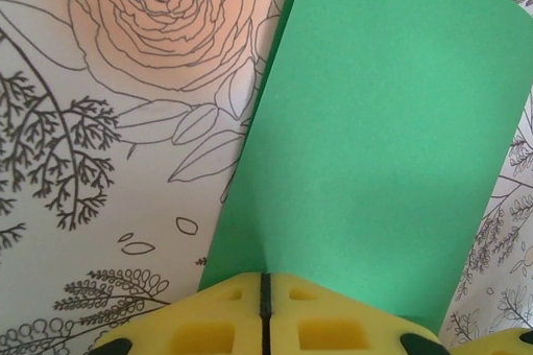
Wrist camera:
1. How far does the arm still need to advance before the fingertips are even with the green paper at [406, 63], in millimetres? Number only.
34
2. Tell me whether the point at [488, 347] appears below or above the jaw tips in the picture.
below
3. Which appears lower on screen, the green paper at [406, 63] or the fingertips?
the fingertips
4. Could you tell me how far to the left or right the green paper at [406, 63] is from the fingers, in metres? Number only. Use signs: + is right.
0.036
